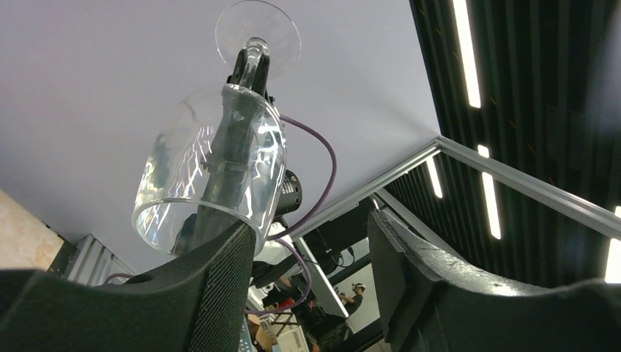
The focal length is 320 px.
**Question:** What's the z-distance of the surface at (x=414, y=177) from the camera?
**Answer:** 437.0 cm.

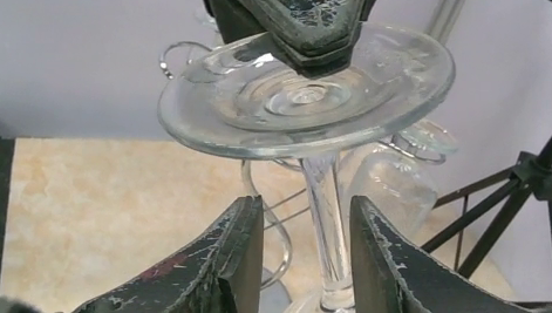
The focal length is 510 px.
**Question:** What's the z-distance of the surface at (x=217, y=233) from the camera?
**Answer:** 11.5 cm.

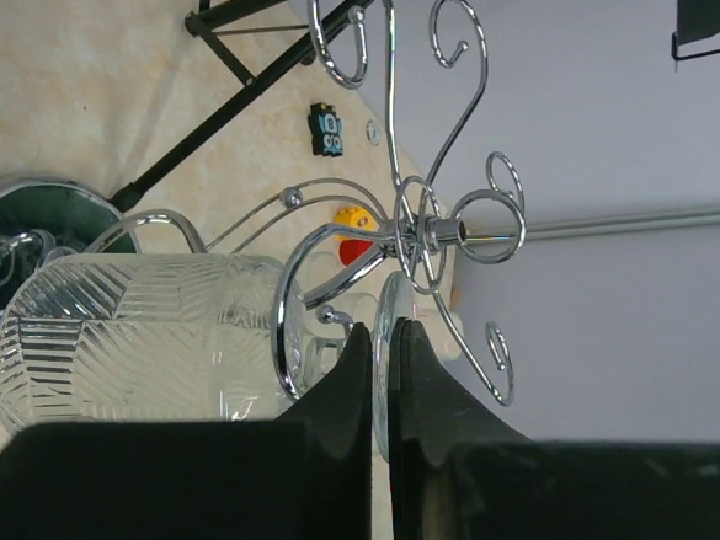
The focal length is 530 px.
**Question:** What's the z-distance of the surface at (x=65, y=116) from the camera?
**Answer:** 44.1 cm.

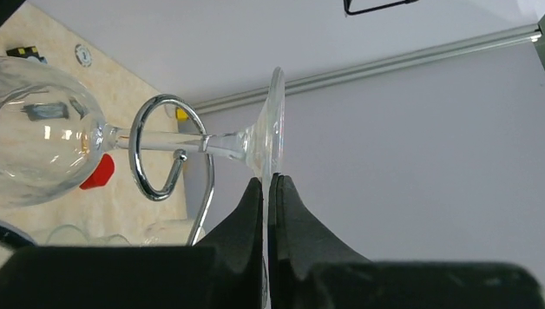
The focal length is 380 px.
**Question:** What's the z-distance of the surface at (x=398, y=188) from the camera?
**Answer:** 92.3 cm.

